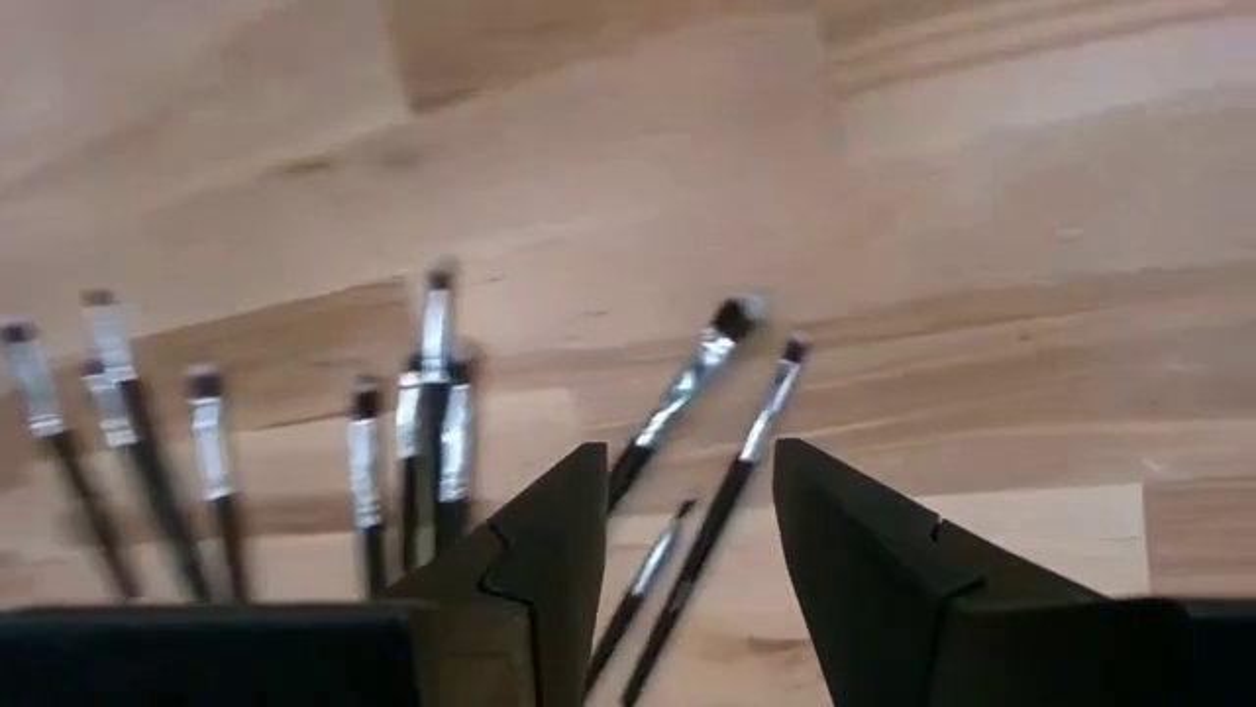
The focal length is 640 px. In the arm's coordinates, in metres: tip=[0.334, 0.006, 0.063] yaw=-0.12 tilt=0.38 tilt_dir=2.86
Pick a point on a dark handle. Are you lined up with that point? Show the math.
Dark handle: at (63, 442)
Where the gripper would land: (775, 352)
Gap right in the image ≈ -0.302 m
Gap up in the image ≈ -0.070 m
Image right, in the arm's axes = (cos(yaw), sin(yaw)) = (cos(-0.12), sin(-0.12)) = (0.993, -0.120)
Image up, in the arm's axes = (-sin(yaw), cos(yaw)) = (0.120, 0.993)
Move = gap right × image right + gap up × image up = -0.302 × (0.993, -0.120) + (-0.070) × (0.120, 0.993) = (-0.308, -0.033) m
Goal = tip + move = (0.334, 0.006) + (-0.308, -0.033) = (0.026, -0.027) m
Distance to move = √((-0.308)² + (-0.033)²) = 0.310 m
Lined up (within 0.02 m)? 0.310 ≥ 0.02, so no
